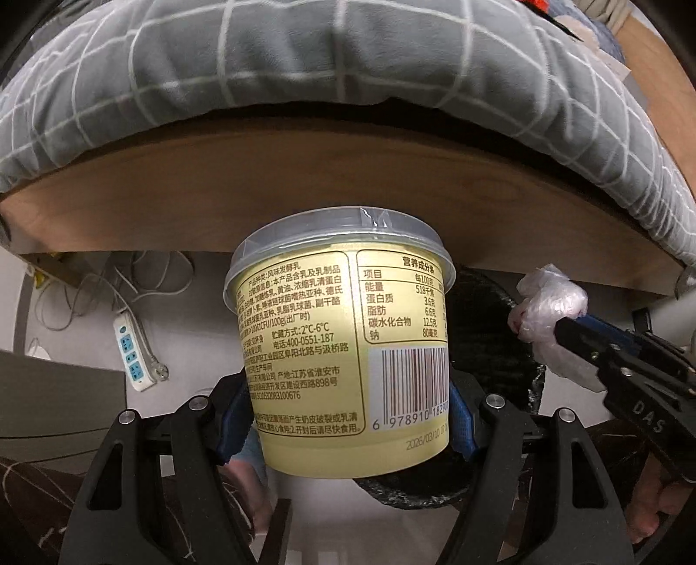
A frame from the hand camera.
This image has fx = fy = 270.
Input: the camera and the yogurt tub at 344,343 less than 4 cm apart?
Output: No
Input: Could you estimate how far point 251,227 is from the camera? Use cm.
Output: Approx. 22.8 cm
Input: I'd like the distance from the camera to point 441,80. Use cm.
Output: Approx. 7.7 cm
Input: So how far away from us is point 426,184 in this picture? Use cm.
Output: Approx. 16.9 cm
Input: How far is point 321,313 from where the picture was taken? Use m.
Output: Approx. 0.065 m
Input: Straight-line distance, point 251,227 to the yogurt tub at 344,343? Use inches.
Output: Approx. 7.8 in
